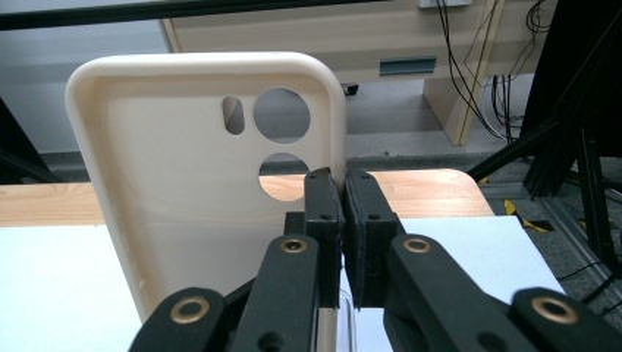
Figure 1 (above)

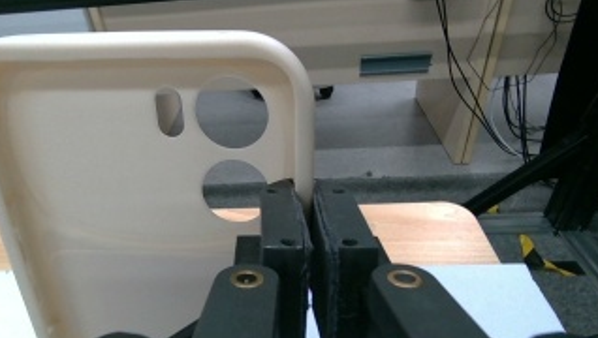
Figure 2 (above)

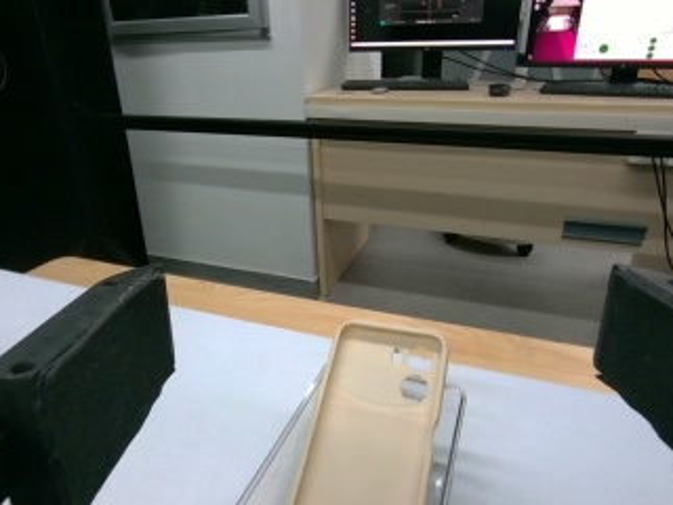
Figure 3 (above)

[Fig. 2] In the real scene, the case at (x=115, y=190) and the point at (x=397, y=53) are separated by 50.2in, point to point.
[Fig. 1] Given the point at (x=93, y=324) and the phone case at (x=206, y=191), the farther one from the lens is the point at (x=93, y=324).
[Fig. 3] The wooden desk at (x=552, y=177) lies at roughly 51.0in from the camera.
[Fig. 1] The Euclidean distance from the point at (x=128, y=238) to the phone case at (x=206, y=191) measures 1.2in.
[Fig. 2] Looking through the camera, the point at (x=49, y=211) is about 3.8in away.
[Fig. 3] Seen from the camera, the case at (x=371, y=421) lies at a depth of 11.7in.
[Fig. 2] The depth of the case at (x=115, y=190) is 3.7in.
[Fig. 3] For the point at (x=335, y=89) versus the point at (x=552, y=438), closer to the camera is the point at (x=552, y=438).
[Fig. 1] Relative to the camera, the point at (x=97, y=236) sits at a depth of 12.1in.
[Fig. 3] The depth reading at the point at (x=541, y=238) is 54.5in.
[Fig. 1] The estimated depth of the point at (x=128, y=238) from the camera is 4.0in.
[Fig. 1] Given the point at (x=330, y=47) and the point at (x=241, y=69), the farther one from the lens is the point at (x=330, y=47).
